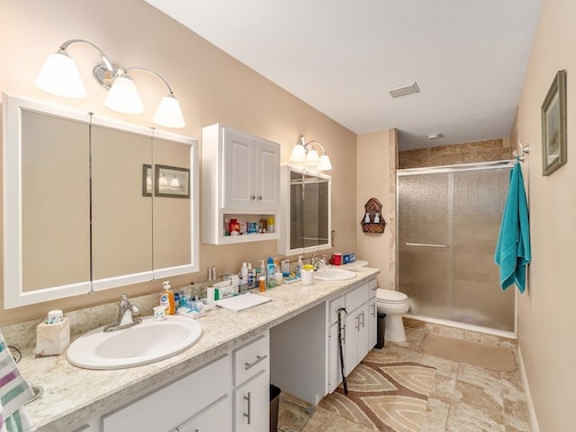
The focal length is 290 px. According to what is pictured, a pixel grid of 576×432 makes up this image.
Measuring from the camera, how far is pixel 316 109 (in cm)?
289

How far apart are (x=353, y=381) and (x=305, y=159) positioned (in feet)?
6.26

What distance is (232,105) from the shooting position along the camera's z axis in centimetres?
203

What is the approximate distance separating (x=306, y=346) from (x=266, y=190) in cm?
116

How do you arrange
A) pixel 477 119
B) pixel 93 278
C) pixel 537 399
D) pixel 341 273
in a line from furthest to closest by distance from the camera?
pixel 477 119 → pixel 341 273 → pixel 537 399 → pixel 93 278

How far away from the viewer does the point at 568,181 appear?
3.43 feet

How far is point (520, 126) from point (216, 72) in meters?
2.57

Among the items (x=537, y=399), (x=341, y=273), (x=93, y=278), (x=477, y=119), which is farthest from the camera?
(x=477, y=119)

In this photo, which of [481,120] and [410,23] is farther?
[481,120]

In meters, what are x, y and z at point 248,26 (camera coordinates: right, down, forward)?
(-0.22, -1.10, 1.73)

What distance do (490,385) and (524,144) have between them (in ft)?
6.36

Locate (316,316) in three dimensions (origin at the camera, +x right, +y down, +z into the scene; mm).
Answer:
(202, 703, 2021)

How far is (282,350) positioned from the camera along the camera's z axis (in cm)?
222

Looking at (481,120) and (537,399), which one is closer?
(537,399)

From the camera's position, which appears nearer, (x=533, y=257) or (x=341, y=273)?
(x=533, y=257)

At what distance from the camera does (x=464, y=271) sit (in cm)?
326

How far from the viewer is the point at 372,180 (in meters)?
3.60

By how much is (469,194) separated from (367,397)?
2.42m

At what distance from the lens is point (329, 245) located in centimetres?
301

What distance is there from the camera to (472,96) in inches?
99.9

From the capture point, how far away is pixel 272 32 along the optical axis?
1.77 metres

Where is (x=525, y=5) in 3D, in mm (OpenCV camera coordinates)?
(1233, -1091, 1468)

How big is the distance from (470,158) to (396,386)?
3.24 meters
